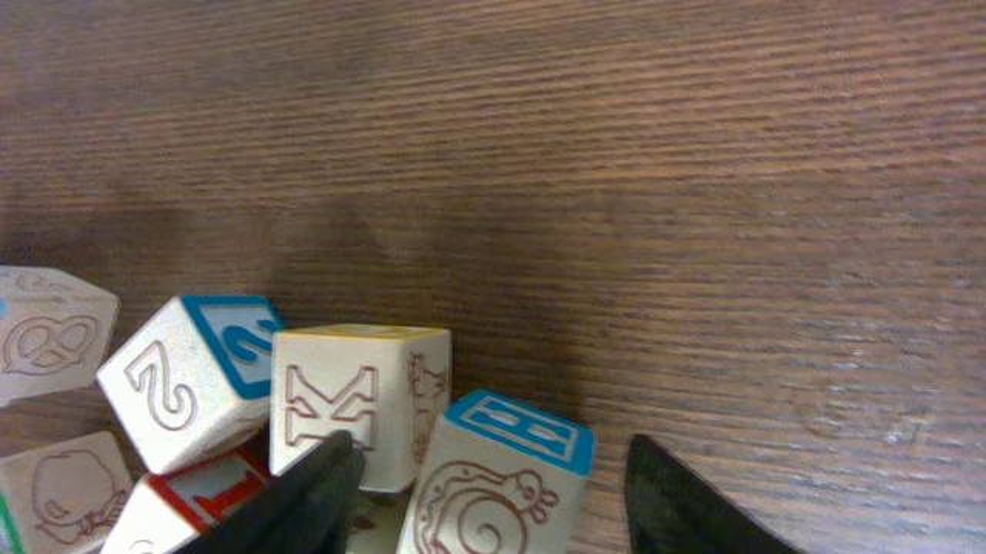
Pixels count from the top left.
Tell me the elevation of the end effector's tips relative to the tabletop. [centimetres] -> The tips are 3.0 cm up.
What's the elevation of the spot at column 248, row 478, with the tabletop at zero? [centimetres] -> It's 1.6 cm up.
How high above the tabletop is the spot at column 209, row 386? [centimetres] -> It's 3.1 cm up.
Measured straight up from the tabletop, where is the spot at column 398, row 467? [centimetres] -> It's 3.1 cm up.
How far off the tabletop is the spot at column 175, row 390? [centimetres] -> It's 3.1 cm up.
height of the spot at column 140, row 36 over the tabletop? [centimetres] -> It's 0.0 cm up.
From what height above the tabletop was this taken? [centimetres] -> The camera is at 12.3 cm.
